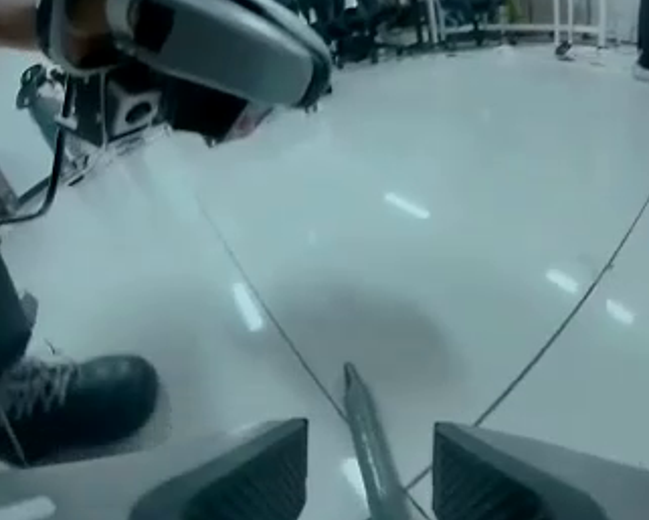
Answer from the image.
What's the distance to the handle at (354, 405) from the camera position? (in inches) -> 8.1 in
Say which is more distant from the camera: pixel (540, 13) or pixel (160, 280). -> pixel (540, 13)
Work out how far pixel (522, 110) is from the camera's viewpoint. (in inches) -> 24.1 in
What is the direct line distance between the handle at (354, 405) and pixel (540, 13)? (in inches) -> 146.4 in
